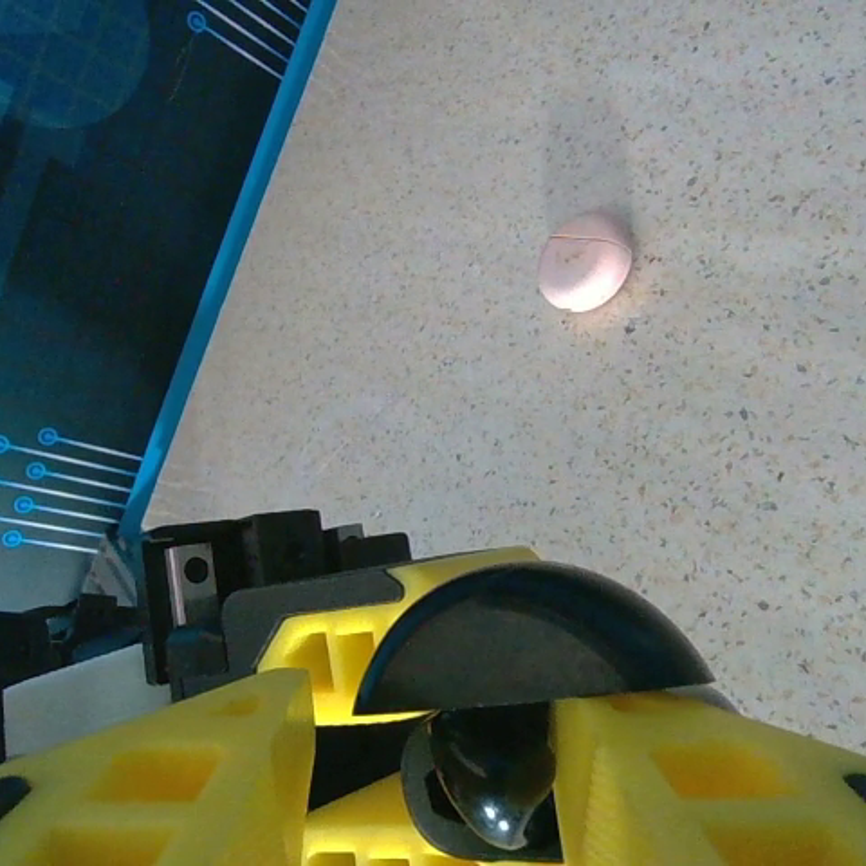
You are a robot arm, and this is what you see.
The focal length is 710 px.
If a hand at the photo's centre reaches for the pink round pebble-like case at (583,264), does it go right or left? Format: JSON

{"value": "right"}

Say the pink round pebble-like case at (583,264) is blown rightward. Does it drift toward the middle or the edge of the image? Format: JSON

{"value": "the edge"}

